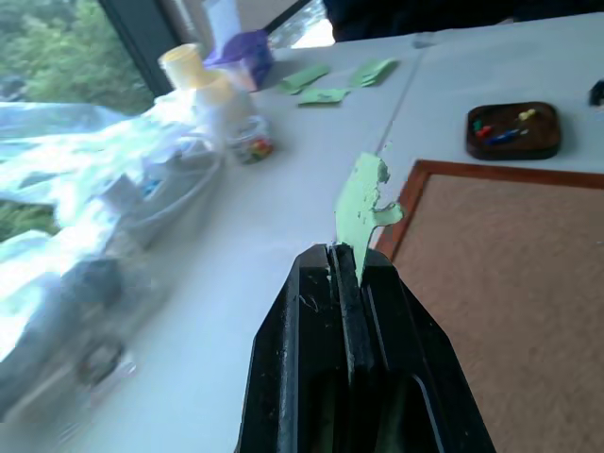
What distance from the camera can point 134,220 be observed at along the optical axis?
0.384 metres

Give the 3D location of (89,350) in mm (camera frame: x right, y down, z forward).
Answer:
(-176, 102, 307)

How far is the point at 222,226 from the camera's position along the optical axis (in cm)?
42.5

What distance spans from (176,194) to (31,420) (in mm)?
250

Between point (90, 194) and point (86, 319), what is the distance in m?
0.125

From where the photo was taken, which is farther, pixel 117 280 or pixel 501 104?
pixel 501 104

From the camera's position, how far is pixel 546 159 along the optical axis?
35.8cm

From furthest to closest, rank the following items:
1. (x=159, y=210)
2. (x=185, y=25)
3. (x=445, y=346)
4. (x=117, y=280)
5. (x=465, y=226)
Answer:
(x=185, y=25), (x=159, y=210), (x=117, y=280), (x=465, y=226), (x=445, y=346)

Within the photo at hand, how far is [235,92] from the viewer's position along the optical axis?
1.631 ft

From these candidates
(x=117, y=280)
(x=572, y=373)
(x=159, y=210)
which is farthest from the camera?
(x=159, y=210)

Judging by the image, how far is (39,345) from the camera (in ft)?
0.912

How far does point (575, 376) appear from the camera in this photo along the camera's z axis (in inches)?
8.62

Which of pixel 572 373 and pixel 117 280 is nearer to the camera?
pixel 572 373

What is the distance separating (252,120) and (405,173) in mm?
227

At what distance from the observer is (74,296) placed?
308 millimetres

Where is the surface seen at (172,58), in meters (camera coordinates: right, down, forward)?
(-0.180, -0.240, 0.518)

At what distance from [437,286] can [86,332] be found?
0.938ft

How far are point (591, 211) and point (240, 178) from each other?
1.208 feet

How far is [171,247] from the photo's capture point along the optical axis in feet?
1.374

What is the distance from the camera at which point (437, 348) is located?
0.063 m

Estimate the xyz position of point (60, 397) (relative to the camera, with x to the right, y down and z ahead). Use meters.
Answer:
(-0.193, 0.136, 0.296)

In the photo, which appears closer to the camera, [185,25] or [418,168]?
[418,168]

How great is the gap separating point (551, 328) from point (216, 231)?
321mm
